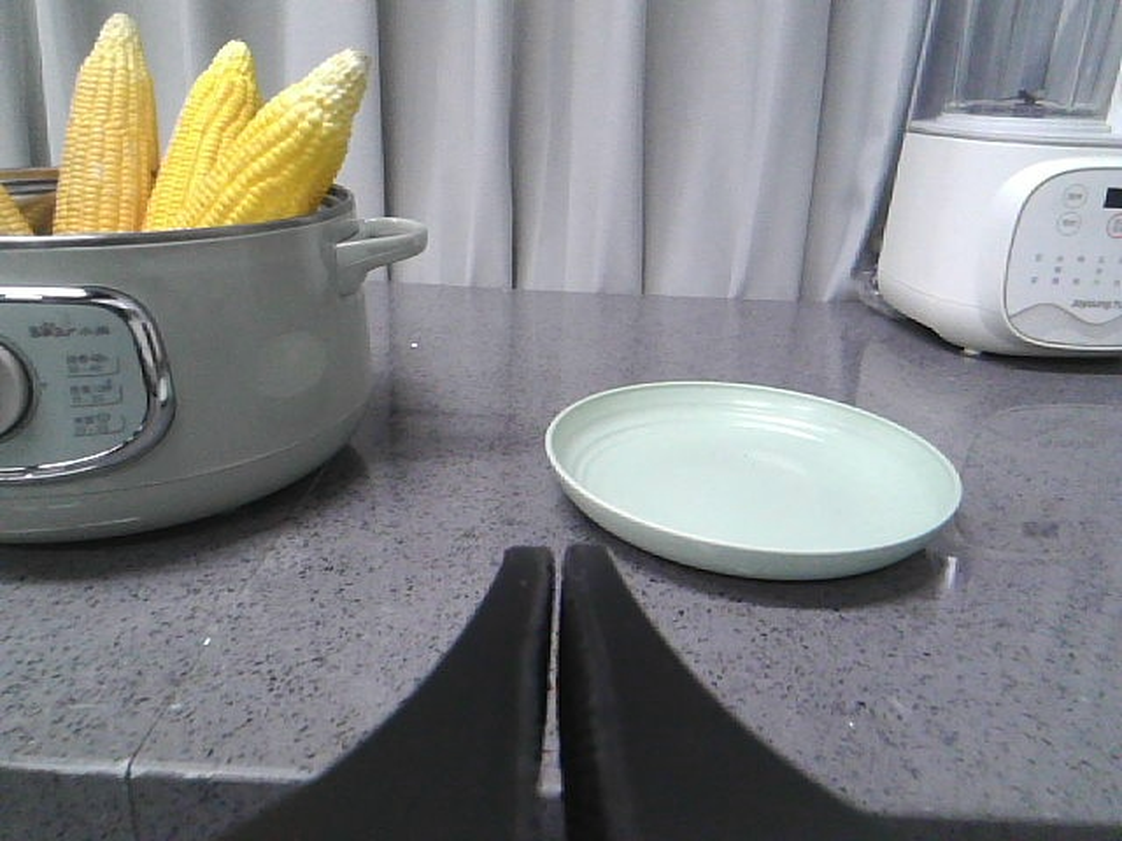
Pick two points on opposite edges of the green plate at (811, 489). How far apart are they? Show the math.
Physical size ~ 18.2 cm
Edge pixels: (547, 452), (955, 510)
Apparent size = sqrt((955 - 547)**2 + (510 - 452)**2) = 412 px
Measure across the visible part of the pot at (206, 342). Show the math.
Physical size ~ 11.8 cm
Edge pixels: (189, 230), (231, 507)
Apparent size = sqrt((231 - 189)**2 + (507 - 230)**2) = 280 px
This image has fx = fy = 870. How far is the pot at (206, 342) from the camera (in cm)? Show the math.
Depth = focal length * physical size / apparent size = 870 * 11.8 / 280 = 36.7 cm
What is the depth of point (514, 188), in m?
0.828
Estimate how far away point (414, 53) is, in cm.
79.3
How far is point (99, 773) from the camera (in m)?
0.258
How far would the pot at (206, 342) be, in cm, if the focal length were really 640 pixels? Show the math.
Depth = focal length * physical size / apparent size = 640 * 11.8 / 280 = 27.0 cm
